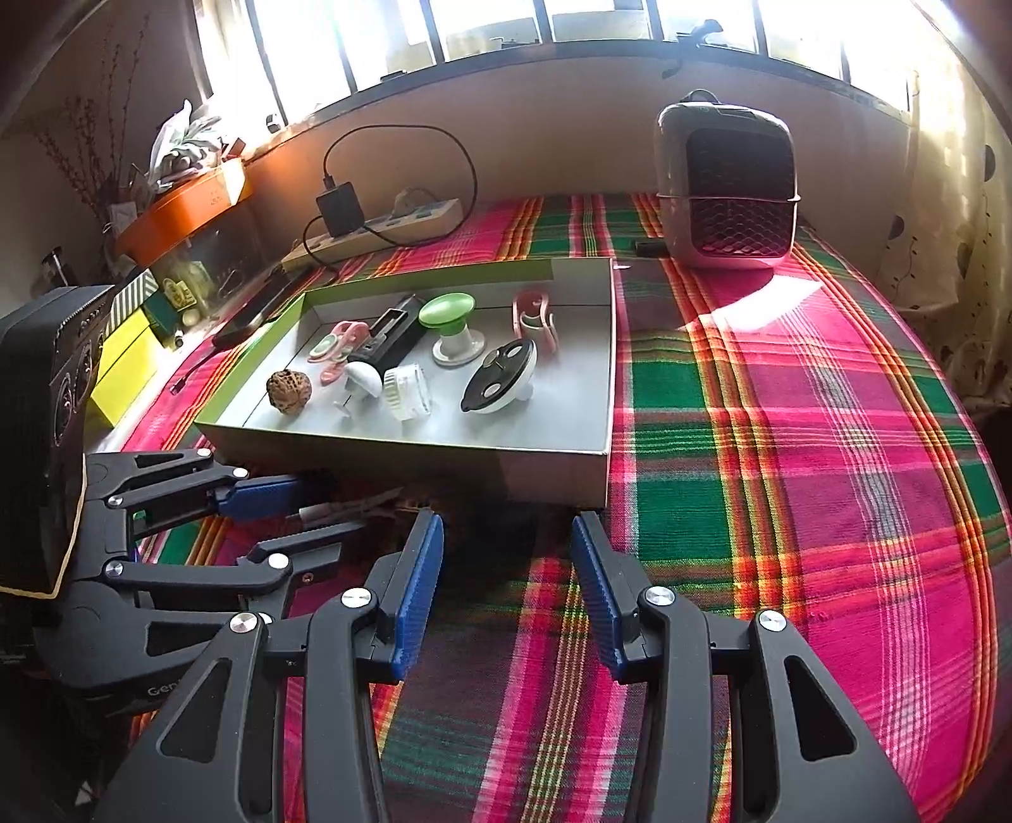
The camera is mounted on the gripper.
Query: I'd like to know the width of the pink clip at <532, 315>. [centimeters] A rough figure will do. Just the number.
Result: 2
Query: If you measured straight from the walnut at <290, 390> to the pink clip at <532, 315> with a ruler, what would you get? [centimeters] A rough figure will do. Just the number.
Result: 15
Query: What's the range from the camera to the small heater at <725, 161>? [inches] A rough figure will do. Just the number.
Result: 7
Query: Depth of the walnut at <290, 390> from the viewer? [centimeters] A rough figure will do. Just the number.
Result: 21
